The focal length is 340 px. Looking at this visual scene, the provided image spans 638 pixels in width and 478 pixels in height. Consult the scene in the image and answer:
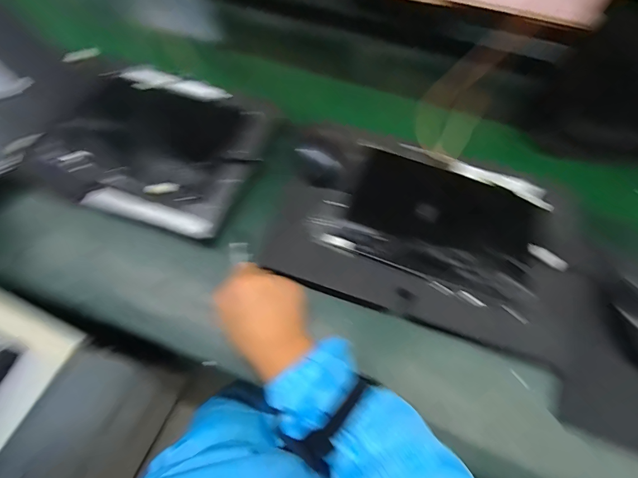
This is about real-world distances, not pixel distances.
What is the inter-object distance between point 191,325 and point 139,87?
38.3 cm

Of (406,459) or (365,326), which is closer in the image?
(406,459)

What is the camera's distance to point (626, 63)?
1.974 feet

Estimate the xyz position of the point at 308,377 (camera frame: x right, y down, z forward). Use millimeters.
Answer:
(-10, 131, 317)

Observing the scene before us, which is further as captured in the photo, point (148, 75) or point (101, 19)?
point (101, 19)

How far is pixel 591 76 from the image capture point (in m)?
0.622

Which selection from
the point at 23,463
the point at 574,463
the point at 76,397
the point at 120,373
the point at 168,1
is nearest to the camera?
the point at 574,463

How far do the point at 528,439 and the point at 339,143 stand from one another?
16.56 inches

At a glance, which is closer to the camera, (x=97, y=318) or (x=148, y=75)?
(x=97, y=318)

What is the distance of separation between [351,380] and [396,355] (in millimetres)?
142

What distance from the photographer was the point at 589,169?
25.28 inches

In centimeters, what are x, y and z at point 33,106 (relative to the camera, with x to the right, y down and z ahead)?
(-40.7, -18.9, 47.8)

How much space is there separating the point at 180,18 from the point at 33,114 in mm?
667

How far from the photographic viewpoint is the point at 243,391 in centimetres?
60.0

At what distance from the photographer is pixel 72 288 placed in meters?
0.433

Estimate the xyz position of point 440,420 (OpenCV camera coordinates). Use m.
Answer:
(0.146, 0.220, 0.405)

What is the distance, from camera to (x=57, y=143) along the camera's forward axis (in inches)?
18.95

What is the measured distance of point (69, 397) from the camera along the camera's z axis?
54.9 cm

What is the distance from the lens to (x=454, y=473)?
0.930 feet

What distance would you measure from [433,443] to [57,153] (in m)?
0.600

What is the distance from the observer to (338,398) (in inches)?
12.27

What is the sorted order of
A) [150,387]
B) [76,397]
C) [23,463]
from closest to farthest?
[23,463] → [76,397] → [150,387]

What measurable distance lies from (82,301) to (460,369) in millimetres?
477
